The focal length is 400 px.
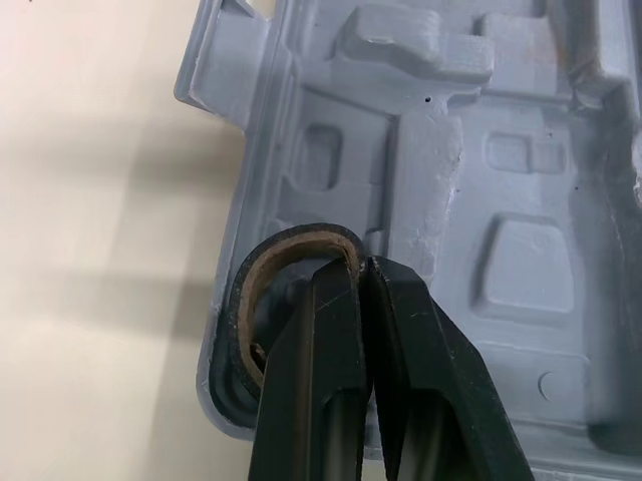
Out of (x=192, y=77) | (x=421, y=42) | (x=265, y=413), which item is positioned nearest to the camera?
(x=265, y=413)

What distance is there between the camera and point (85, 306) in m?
0.126

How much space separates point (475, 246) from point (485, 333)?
0.084ft

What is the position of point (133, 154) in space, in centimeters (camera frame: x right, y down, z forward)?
(-6.7, -3.1, 14.0)

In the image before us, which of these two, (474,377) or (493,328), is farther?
(493,328)

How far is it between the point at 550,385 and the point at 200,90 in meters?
0.125

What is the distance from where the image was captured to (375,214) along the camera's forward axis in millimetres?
120

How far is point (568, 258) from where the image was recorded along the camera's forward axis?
0.116 metres

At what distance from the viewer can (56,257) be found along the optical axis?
131mm

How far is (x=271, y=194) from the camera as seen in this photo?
12.1cm

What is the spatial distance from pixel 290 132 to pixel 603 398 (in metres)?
0.118

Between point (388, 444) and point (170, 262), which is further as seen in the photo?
point (170, 262)

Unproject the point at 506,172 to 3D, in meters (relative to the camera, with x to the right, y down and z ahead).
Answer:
(0.058, -0.022, 0.124)

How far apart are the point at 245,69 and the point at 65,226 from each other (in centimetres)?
8.1

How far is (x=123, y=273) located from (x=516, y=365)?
0.123 metres

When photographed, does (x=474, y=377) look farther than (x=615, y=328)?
No

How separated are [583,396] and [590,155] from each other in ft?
0.243

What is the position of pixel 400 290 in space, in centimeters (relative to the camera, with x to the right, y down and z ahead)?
(1.5, 0.9, 7.5)

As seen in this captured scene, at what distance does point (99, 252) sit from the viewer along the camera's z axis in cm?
13.1

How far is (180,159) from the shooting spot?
0.139m

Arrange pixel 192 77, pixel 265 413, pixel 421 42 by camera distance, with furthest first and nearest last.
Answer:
pixel 421 42 → pixel 192 77 → pixel 265 413

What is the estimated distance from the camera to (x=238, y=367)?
0.294 ft

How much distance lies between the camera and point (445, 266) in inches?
4.58
